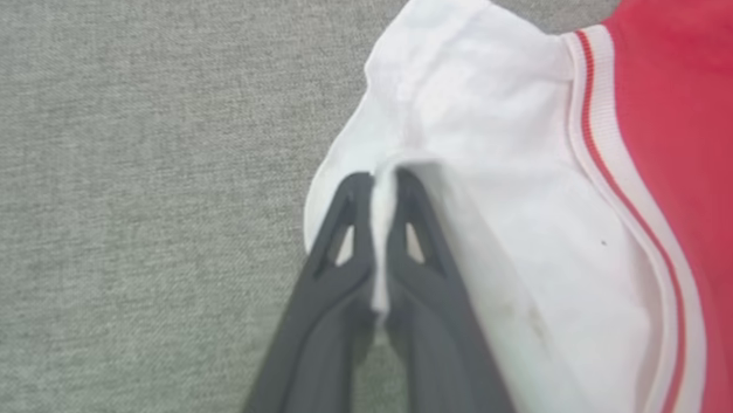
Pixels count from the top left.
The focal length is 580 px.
Input: Estimate depth: the surface at (502, 173). Answer in meters.
Output: 0.163 m
Input: what is distance between the surface at (712, 301) and the surface at (502, 173)
Answer in meters.
Output: 0.066 m
Input: Along the viewing direction, how far away is the surface at (682, 245) (meters)?
Output: 0.158 m
